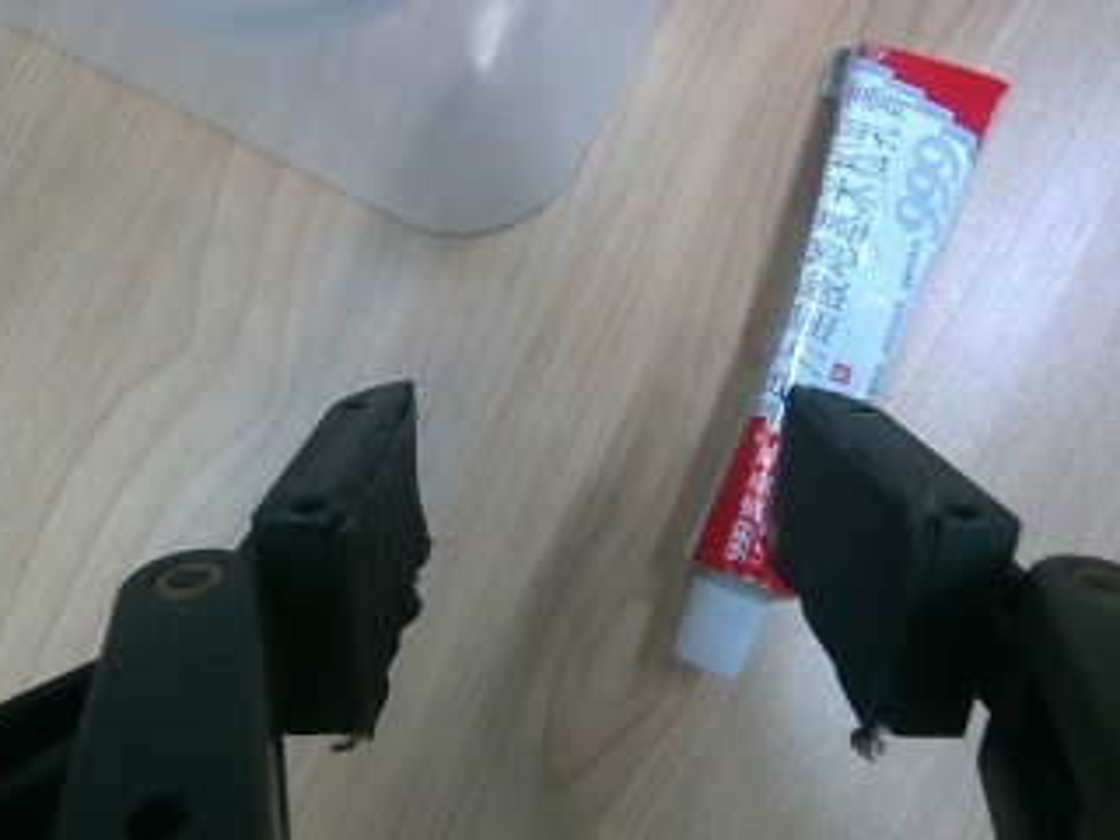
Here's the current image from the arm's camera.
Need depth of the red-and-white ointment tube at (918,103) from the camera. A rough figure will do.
It's roughly 15 centimetres from the lens.
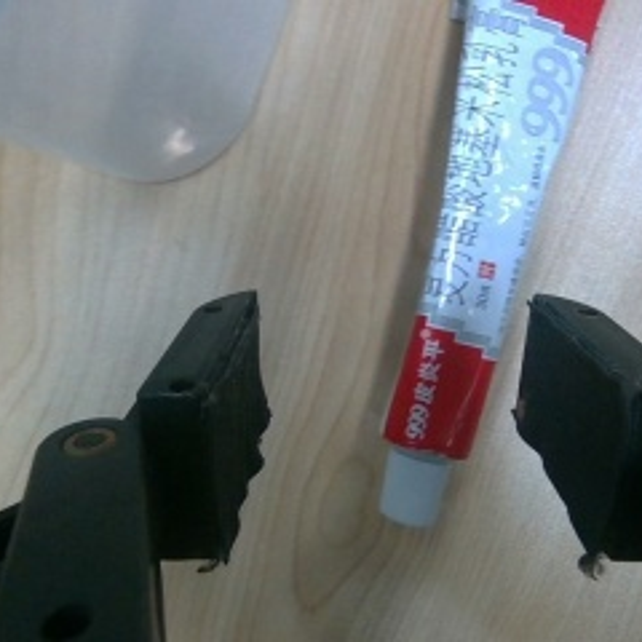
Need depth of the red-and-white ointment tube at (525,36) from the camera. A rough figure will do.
It's roughly 13 centimetres from the lens.
